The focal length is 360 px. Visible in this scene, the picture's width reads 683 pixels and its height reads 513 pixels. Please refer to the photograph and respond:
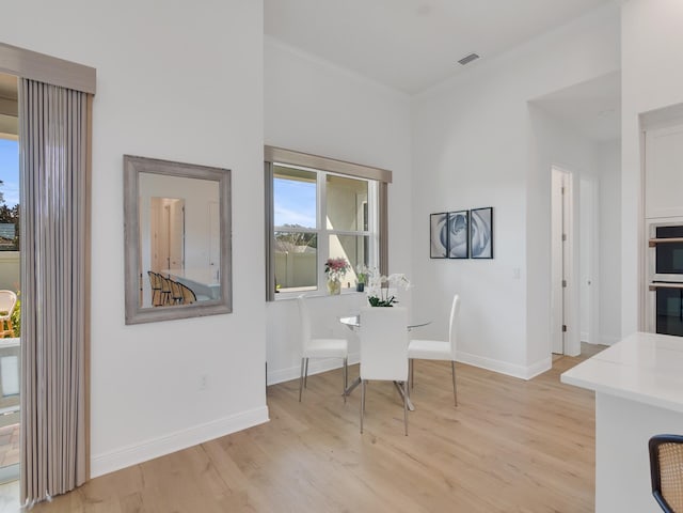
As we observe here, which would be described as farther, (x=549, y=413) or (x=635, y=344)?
(x=549, y=413)

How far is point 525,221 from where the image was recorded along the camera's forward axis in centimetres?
387

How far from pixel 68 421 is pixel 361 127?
157 inches

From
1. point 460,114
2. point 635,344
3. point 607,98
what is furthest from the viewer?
point 460,114

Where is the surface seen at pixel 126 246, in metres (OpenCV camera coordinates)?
(-1.37, -0.06, 2.32)

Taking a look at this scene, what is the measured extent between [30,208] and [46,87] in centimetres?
69

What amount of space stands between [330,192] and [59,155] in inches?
109

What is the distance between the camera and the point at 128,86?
2332 mm

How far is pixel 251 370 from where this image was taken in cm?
286

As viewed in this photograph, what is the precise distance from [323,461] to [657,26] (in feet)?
12.7

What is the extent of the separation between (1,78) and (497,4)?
397 cm

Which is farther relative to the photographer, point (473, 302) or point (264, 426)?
point (473, 302)

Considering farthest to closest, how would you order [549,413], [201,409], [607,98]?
[607,98] > [549,413] > [201,409]

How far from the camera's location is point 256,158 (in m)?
2.89

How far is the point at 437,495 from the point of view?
6.68ft

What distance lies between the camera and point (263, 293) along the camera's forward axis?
2.94m

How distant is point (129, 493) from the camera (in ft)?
6.79

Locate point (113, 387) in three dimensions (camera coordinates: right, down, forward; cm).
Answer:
(-142, 82, 228)

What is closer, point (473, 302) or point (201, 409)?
point (201, 409)

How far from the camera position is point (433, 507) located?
1943mm

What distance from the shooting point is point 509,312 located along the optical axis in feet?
13.2

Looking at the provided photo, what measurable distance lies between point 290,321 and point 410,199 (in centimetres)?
243

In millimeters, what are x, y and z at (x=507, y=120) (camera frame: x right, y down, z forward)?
(1828, -1499, 4012)
